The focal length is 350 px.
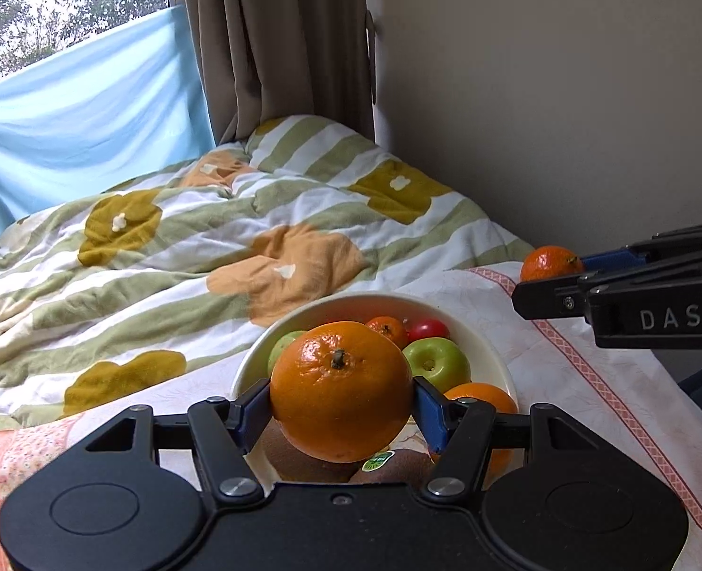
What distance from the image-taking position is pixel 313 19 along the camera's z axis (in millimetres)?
956

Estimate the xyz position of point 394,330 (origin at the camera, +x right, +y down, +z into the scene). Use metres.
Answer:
(0.033, 0.034, 0.265)

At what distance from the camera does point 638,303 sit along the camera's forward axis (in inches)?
2.94

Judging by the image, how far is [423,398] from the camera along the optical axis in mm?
120

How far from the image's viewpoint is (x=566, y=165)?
2.265 feet

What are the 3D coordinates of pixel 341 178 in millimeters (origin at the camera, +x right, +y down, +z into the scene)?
(-25, -284, 909)

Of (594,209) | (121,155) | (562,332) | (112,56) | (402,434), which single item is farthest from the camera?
(121,155)

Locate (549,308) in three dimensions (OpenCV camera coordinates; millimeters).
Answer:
(82, 9, 129)

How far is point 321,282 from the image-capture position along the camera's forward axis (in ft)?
2.021

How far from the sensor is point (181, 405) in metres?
0.253

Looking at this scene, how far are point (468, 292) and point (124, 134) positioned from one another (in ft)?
4.375

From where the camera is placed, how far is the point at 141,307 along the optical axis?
1.837ft

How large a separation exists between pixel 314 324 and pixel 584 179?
0.736 metres

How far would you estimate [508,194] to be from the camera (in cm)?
89.1

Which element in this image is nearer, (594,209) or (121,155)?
(594,209)

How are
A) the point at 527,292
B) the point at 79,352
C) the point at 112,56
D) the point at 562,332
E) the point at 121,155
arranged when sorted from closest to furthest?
the point at 527,292 → the point at 562,332 → the point at 79,352 → the point at 112,56 → the point at 121,155

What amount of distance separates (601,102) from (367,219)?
0.595 m

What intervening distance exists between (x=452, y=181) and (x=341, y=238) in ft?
1.911

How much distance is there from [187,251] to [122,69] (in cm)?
90.2

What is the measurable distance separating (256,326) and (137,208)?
47.9 centimetres

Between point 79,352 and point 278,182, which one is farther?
point 278,182

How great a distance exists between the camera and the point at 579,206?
69.9 centimetres
